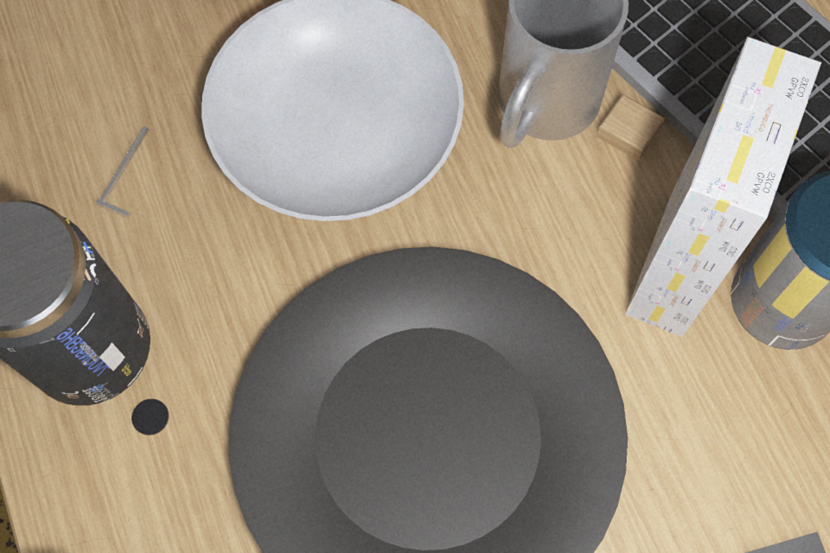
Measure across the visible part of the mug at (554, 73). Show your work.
True span ≈ 6.9 cm
Opposite edges: (501, 73), (609, 73)
Span in the image = 609 − 501 = 108 px
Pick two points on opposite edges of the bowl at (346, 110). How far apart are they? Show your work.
True span ≈ 16.6 cm
Opposite edges: (202, 110), (462, 110)
Span in the image = 462 − 202 = 260 px
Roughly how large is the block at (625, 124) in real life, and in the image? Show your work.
True span ≈ 3.3 cm
Opposite edges: (607, 114), (652, 140)
Span in the image = √((652 − 607)² + (140 − 114)²) = 52 px
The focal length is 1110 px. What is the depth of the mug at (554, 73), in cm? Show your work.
Depth = focal length × true span ÷ span in the image = 1110 × 6.9 ÷ 108 = 70.9 cm
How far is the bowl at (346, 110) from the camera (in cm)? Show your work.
Depth = focal length × true span ÷ span in the image = 1110 × 16.6 ÷ 260 = 70.9 cm
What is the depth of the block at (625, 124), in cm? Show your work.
Depth = focal length × true span ÷ span in the image = 1110 × 3.3 ÷ 52 = 70.4 cm
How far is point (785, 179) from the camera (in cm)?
70.1
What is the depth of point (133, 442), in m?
0.664
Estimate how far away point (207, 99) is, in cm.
70.9
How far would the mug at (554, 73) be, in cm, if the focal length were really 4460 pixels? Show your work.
Depth = focal length × true span ÷ span in the image = 4460 × 6.9 ÷ 108 = 284.9 cm
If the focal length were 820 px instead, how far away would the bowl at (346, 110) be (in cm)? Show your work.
Depth = focal length × true span ÷ span in the image = 820 × 16.6 ÷ 260 = 52.4 cm
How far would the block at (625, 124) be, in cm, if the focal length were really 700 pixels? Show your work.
Depth = focal length × true span ÷ span in the image = 700 × 3.3 ÷ 52 = 44.4 cm
